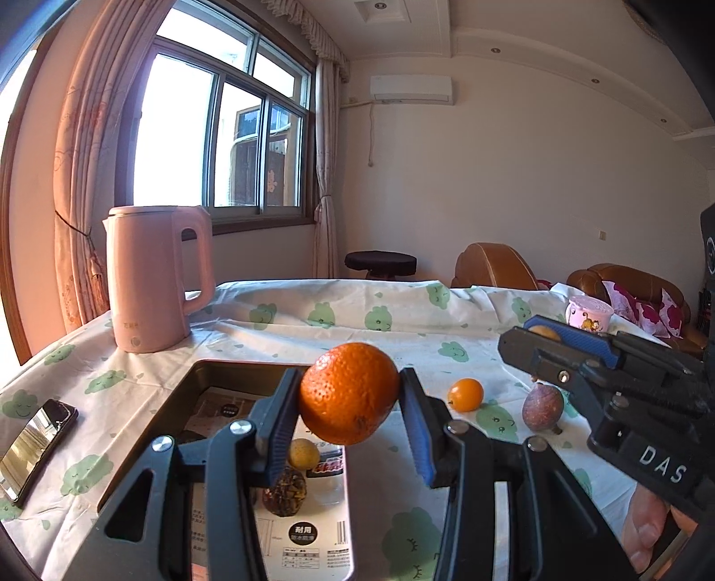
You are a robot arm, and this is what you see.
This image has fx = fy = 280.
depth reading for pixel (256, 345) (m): 0.37
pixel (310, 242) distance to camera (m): 2.38
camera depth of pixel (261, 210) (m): 1.78
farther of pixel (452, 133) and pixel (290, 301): pixel (452, 133)
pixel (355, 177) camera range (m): 2.46
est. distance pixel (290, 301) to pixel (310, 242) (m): 2.02
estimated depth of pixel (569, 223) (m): 1.92
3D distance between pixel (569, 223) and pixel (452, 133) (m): 1.42
